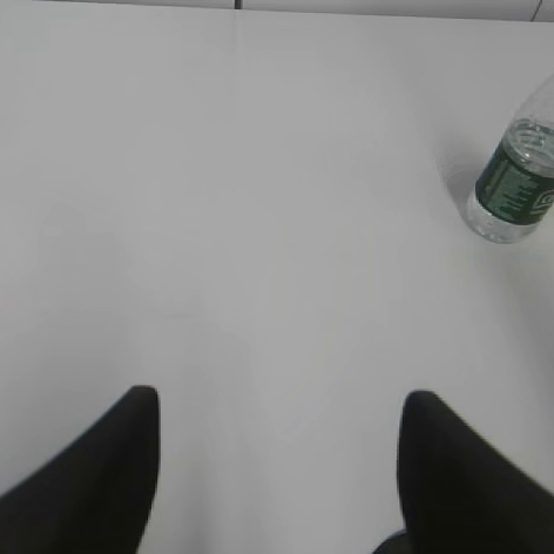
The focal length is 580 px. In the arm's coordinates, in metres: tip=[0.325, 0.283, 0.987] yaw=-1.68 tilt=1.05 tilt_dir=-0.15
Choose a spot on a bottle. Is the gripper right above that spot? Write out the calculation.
Bottle: pixel (534, 147)
Spot straight below the gripper: below the image
Gap right in the image ≈ 0.193 m
Gap up in the image ≈ 0.278 m
Image right, in the arm's axes = (cos(yaw), sin(yaw)) = (cos(-1.68), sin(-1.68)) = (-0.109, -0.994)
Image up, in the arm's axes = (-sin(yaw), cos(yaw)) = (0.994, -0.109)
Move = gap right × image right + gap up × image up = 0.193 × (-0.109, -0.994) + 0.278 × (0.994, -0.109) = (0.255, -0.222) m
Goal = tip + move = (0.325, 0.283) + (0.255, -0.222) = (0.580, 0.061) m
Distance to move = √(0.255² + (-0.222)²) = 0.338 m
Lined up (within 0.02 m)? 0.338 ≥ 0.02, so no
